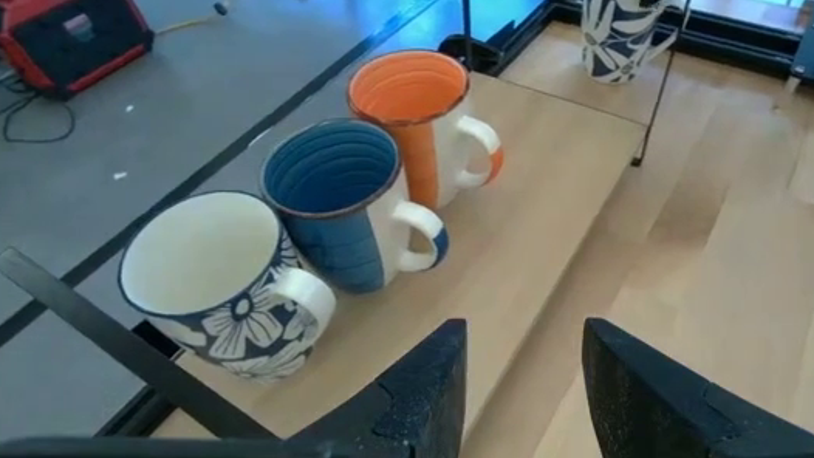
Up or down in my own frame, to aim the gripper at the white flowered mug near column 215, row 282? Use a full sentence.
To aim directly at the white flowered mug near column 215, row 282, the end effector must shift, in its own frame, down.
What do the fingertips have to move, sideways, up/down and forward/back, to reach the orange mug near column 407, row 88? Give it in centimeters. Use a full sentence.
From the current fingertip position, the orange mug near column 407, row 88 is reached by moving 6 centimetres to the left, 4 centimetres up and 30 centimetres forward.
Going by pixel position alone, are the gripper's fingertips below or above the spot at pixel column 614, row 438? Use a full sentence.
In the picture, the gripper's fingertips are above the spot at pixel column 614, row 438.
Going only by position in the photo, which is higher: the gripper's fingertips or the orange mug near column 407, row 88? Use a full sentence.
The orange mug near column 407, row 88 is higher in the photo.
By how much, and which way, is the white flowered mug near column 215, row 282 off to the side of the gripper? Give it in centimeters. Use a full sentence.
Measured left/right from the fingertips, the white flowered mug near column 215, row 282 sits 15 centimetres to the left.
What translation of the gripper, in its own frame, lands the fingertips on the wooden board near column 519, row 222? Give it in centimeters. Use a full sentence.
In the gripper's own frame, the offset from the fingertips to the wooden board near column 519, row 222 is 2 centimetres to the right, 6 centimetres down and 29 centimetres forward.
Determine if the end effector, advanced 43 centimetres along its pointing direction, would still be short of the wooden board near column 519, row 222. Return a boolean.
false
